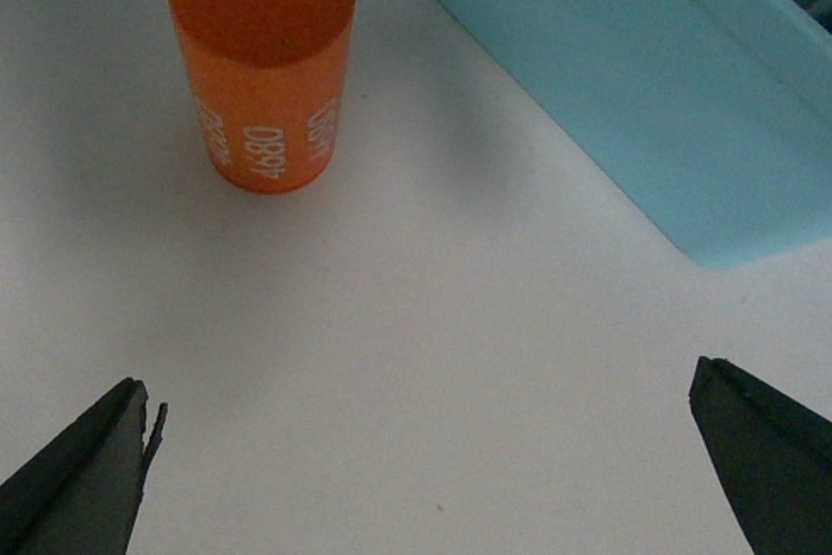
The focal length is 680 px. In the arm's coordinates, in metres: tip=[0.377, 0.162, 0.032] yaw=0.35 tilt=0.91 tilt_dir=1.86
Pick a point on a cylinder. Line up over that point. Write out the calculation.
Cylinder: at (262, 48)
Where the gripper would land: (329, 448)
Offset right in the image: about -0.024 m
Offset up in the image: about 0.085 m
Image right, in the arm's axes = (cos(yaw), sin(yaw)) = (cos(0.35), sin(0.35)) = (0.939, 0.343)
Image up, in the arm's axes = (-sin(yaw), cos(yaw)) = (-0.343, 0.939)
Move = offset right * image right + offset up * image up = -0.024 * (0.939, 0.343) + 0.085 * (-0.343, 0.939) = (-0.052, 0.072) m
New position = tip + move = (0.377, 0.162) + (-0.052, 0.072) = (0.325, 0.234) m
Distance to move = sqrt((-0.052)^2 + 0.072^2) = 0.089 m
Lined up before moving (within 0.02 m)? 0.089 >= 0.02, so no
